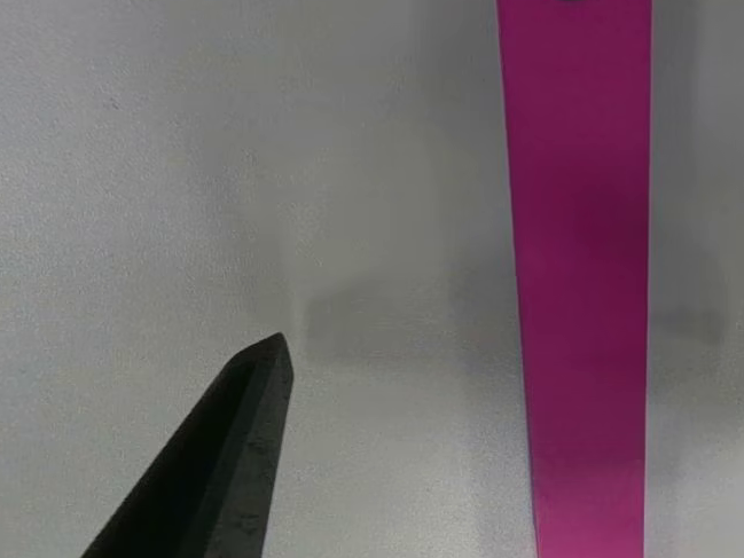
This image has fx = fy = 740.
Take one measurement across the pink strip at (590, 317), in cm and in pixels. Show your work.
True span ≈ 2.0 cm
Opposite edges: (519, 317), (645, 317)
Span in pixels = 645 - 519 = 126 px
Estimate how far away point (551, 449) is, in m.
0.128
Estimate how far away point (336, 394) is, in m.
0.134
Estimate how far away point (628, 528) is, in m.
0.136
